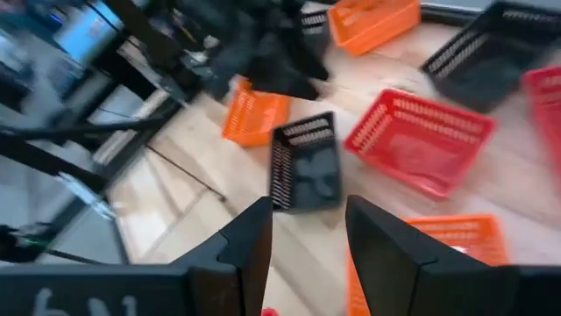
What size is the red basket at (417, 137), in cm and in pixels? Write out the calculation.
Real span ≈ 15.1 cm
Edge pixels: (367, 111), (471, 162)
Span in pixels = sqrt((471 - 367)^2 + (162 - 111)^2) = 116 px
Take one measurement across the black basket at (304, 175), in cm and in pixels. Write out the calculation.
Real span ≈ 14.6 cm
Edge pixels: (300, 120), (307, 209)
Span in pixels = sqrt((307 - 300)^2 + (209 - 120)^2) = 89 px
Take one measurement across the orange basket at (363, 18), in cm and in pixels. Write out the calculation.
Real span ≈ 14.5 cm
Edge pixels: (330, 28), (410, 28)
Span in pixels = 410 - 330 = 80 px
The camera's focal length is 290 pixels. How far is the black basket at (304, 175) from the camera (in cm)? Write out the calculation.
Depth = focal length * real span / span in pixels = 290 * 14.6 / 89 = 47.6 cm
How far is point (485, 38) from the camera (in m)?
0.443
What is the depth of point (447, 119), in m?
0.378
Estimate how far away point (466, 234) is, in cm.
31.2
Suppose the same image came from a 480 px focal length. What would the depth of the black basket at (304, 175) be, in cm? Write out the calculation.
Depth = focal length * real span / span in pixels = 480 * 14.6 / 89 = 78.7 cm
